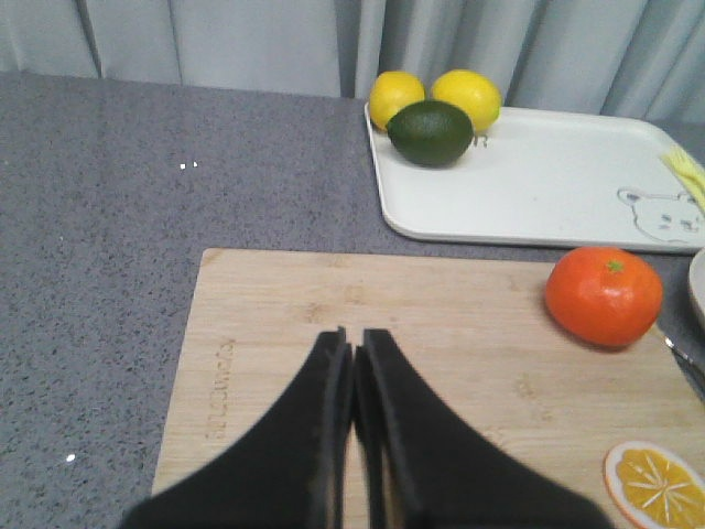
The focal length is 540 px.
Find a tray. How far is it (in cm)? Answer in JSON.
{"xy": [554, 179], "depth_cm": 57.2}
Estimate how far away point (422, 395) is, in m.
0.089
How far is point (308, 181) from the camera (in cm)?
51.5
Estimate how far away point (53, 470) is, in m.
0.279
